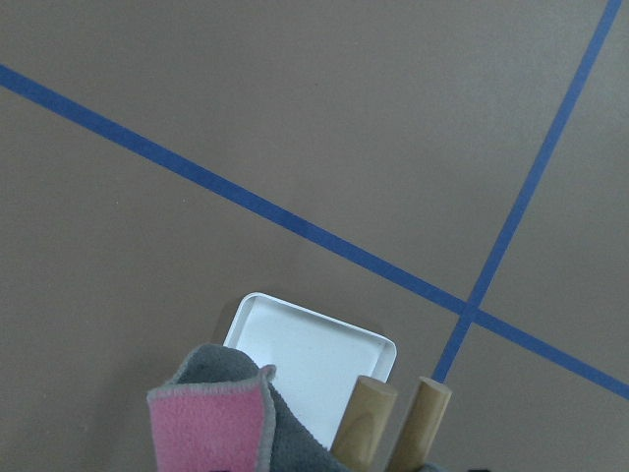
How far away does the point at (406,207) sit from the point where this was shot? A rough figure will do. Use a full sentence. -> The point at (406,207) sits 30 cm from the camera.
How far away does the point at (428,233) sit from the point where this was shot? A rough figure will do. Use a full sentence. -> The point at (428,233) sits 30 cm from the camera.
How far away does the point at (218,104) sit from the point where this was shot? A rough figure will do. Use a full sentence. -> The point at (218,104) sits 26 cm from the camera.
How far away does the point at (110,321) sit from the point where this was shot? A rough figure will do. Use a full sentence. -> The point at (110,321) sits 26 cm from the camera.
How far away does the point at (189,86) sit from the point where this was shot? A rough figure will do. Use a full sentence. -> The point at (189,86) sits 26 cm from the camera.
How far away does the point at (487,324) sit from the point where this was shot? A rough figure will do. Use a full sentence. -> The point at (487,324) sits 32 cm from the camera.
